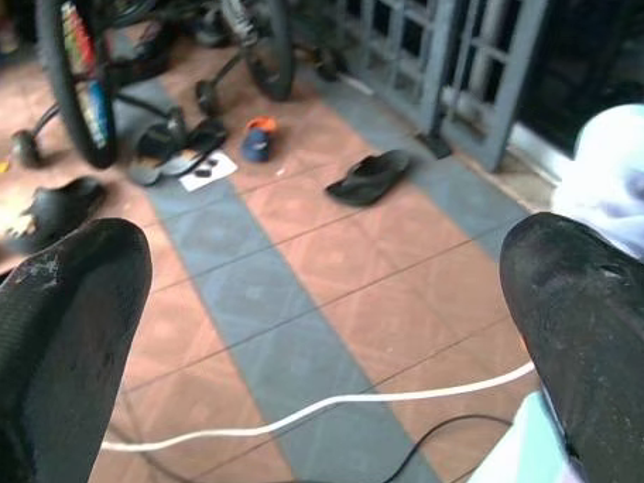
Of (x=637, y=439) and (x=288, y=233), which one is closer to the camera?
(x=637, y=439)

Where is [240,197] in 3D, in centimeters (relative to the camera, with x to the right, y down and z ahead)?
(-18.2, -10.0, 126.2)

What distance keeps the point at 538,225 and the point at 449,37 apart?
1.220 metres

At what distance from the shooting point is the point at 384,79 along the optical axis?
144.6cm

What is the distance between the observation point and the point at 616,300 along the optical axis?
0.072m

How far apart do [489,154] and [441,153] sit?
0.117m

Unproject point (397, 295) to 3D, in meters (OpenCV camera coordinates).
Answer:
(0.142, 0.102, 1.081)

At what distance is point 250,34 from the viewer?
55.28 inches

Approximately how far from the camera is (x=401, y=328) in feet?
3.401

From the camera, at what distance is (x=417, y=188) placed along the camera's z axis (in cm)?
126.8

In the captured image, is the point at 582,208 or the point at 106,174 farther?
the point at 106,174

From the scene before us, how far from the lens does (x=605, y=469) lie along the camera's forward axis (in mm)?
77

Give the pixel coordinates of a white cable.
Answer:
[305, 413]

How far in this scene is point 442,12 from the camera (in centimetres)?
118.8

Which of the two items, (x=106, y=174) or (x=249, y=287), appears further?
(x=106, y=174)

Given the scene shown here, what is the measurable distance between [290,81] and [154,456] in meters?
0.912

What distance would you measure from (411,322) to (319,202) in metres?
0.349

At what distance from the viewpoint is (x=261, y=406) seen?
3.105 feet
